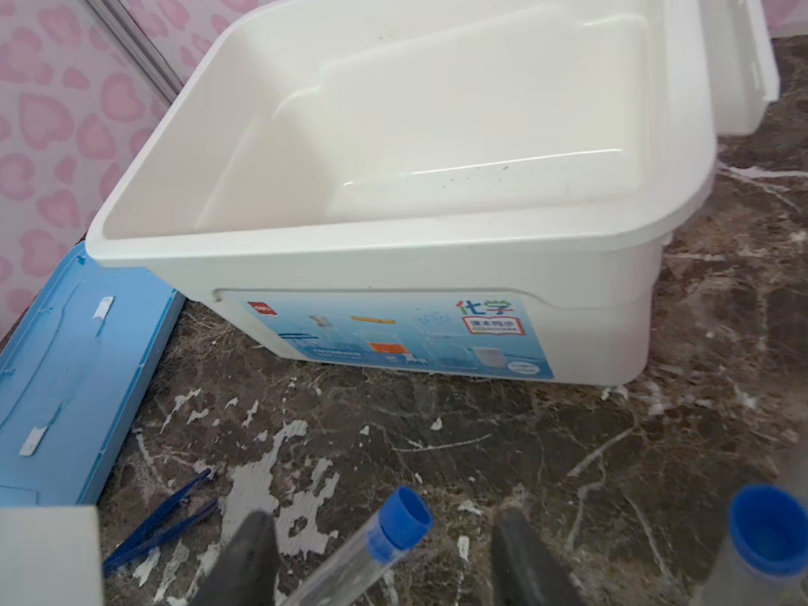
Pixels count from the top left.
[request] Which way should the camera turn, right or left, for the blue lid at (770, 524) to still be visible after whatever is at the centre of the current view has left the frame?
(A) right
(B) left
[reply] (A) right
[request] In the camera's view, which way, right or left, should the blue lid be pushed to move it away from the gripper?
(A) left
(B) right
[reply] (B) right
